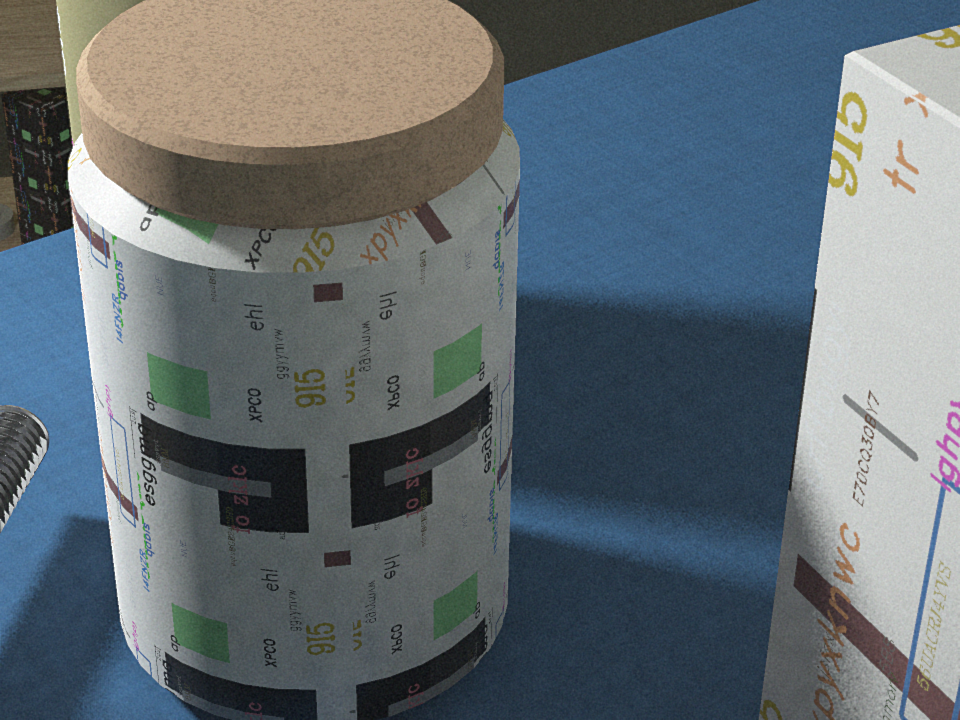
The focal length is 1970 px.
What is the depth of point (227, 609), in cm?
36.0
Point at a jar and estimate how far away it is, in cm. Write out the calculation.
Position in the image: (301, 345)
Endpoints: (90, 360), (514, 360)
Span in the image = 514 − 90 = 424 px
Physical span ≈ 7.7 cm
Depth = focal length × physical span ÷ span in the image = 1970 × 7.7 ÷ 424 = 35.8 cm
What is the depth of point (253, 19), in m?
0.349
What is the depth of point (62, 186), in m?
2.060
